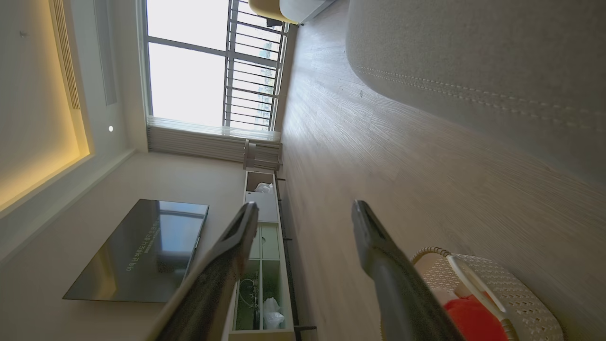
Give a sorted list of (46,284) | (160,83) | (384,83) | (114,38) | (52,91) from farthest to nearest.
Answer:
(160,83) → (114,38) → (52,91) → (46,284) → (384,83)

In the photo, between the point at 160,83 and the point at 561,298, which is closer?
the point at 561,298

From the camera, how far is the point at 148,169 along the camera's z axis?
285.4cm

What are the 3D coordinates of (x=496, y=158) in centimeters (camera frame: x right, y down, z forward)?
(39.0, -2.3, 46.2)

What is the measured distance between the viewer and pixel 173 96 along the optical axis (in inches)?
127.36

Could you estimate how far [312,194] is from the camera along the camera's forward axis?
1.67 meters

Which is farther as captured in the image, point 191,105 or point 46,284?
point 191,105

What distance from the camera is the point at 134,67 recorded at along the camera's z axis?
2.77 m

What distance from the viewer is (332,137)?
1.37 metres

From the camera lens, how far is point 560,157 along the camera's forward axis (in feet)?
0.42

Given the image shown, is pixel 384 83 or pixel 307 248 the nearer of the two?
pixel 384 83

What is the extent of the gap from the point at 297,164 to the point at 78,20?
2504 millimetres

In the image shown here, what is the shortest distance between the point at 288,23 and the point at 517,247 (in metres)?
3.17

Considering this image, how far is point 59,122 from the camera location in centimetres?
217.5

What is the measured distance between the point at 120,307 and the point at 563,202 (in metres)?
2.09

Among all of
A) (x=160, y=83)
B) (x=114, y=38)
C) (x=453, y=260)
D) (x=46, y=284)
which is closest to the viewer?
(x=453, y=260)

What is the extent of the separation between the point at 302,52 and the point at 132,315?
255.2 cm

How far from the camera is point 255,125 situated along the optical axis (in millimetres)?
3544

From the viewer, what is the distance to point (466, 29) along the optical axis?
6.04 inches

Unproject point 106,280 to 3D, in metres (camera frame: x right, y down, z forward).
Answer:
(-1.306, 0.737, 1.521)

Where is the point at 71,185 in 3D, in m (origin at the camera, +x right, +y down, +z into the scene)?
(-2.335, 0.159, 2.303)

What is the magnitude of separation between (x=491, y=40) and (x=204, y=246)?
2.19m

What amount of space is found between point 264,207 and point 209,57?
7.512ft
